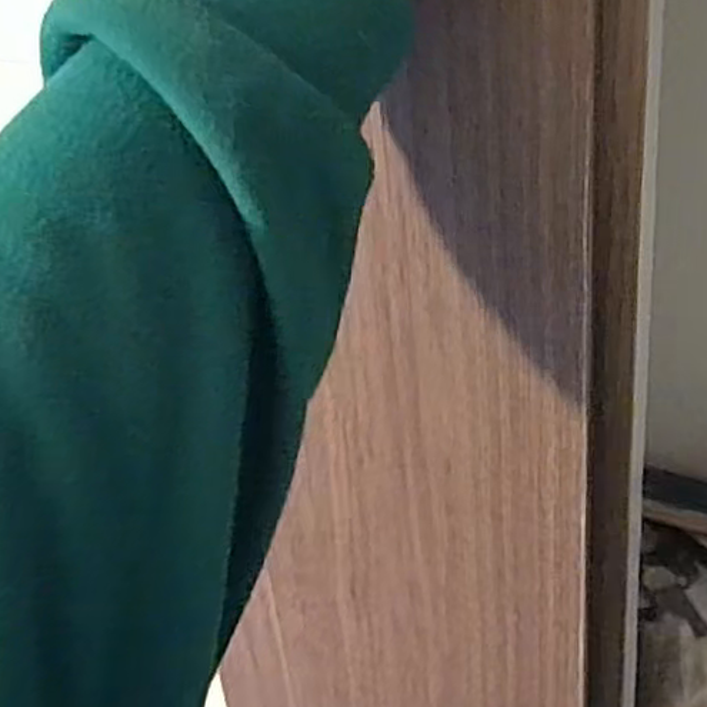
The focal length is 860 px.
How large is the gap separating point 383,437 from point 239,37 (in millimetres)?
221

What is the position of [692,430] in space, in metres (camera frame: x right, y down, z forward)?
(0.316, 0.074, 0.766)

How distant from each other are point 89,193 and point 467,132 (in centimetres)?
14.7

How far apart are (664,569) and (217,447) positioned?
1.950 ft

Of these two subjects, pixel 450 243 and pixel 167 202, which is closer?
pixel 167 202

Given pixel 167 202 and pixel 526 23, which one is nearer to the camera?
pixel 167 202

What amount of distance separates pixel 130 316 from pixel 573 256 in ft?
0.570

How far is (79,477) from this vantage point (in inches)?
7.45

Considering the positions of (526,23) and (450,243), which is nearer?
(526,23)

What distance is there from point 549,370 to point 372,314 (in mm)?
76

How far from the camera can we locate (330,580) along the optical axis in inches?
17.49

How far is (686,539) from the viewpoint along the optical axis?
715 mm

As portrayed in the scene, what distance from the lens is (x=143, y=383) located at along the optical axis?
7.79 inches

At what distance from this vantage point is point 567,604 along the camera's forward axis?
15.71 inches

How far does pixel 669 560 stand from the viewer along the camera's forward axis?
72.1cm

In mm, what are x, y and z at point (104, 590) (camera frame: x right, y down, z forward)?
(-47, 47, 194)

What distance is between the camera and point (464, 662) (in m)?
0.441

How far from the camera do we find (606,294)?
0.336 m

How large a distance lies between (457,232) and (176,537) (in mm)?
168

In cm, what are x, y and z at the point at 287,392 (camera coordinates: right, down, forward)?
(-1.5, 0.9, 23.6)

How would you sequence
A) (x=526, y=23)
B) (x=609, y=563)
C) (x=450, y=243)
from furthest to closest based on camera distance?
(x=609, y=563) → (x=450, y=243) → (x=526, y=23)

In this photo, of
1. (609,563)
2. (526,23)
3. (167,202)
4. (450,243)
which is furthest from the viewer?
(609,563)

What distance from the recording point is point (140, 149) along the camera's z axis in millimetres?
207
